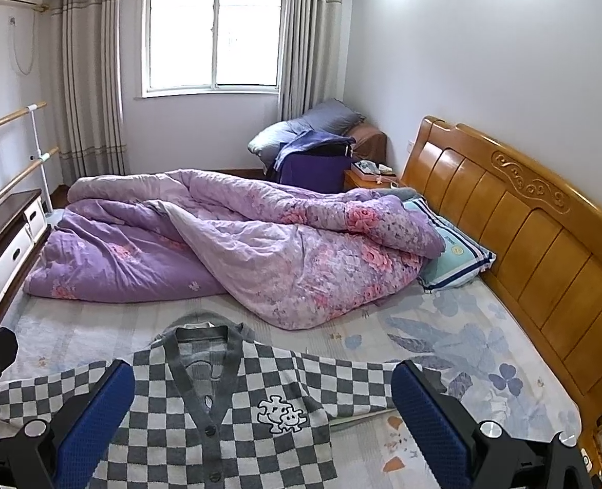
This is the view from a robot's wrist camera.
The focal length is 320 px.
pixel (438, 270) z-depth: 1.29 metres
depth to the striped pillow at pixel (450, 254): 1.33 metres
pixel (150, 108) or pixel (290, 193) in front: Pixel (290, 193)
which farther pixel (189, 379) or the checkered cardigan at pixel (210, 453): Pixel (189, 379)
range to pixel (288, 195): 1.38 metres
